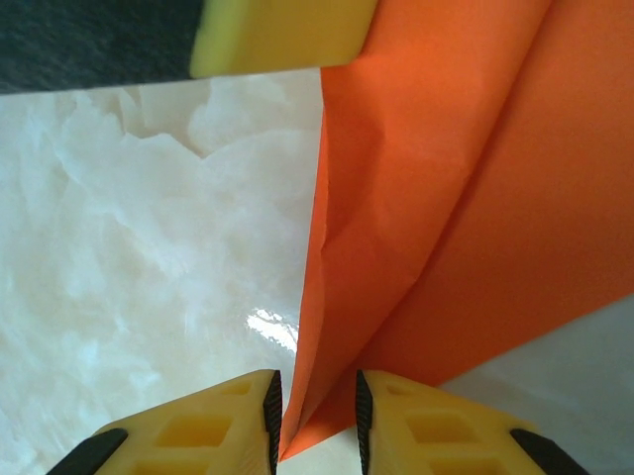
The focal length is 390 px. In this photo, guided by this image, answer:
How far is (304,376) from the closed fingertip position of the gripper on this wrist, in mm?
8

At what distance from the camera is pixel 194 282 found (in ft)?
0.386

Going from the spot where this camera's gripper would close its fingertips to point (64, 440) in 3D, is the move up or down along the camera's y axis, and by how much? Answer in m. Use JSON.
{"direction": "down", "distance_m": 0.045}

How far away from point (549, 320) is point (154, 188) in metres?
0.112

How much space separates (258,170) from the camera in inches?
4.11

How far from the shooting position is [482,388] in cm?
8.4

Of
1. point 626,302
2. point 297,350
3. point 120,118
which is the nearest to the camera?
point 626,302

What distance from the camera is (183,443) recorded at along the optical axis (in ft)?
0.234

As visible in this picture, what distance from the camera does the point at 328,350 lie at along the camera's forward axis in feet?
0.316

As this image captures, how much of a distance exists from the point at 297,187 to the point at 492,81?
1.94 inches

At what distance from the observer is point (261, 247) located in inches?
4.17

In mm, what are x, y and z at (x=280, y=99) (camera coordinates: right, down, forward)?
(-9, -36, 100)

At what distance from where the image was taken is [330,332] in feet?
0.312

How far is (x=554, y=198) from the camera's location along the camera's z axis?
0.074m

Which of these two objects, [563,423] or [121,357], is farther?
[121,357]

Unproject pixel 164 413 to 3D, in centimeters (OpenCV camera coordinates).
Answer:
(-2.7, 3.1, 7.0)

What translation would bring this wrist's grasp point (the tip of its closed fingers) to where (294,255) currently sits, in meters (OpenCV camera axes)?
(-0.006, -0.032, 0.008)

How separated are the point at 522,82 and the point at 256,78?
0.209 feet

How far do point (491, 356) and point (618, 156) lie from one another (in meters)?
0.045

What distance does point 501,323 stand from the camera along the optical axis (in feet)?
0.264

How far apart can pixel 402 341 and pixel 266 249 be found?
0.042m

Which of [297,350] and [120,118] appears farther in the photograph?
[120,118]

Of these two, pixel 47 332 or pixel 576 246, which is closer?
pixel 576 246

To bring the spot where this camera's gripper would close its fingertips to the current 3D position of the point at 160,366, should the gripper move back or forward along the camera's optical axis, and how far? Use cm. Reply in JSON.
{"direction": "forward", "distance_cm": 3.4}

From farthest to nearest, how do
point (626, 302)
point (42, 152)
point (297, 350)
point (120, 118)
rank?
point (42, 152)
point (120, 118)
point (297, 350)
point (626, 302)

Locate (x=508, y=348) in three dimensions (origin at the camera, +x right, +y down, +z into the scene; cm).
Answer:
(4.0, 2.2, 8.0)
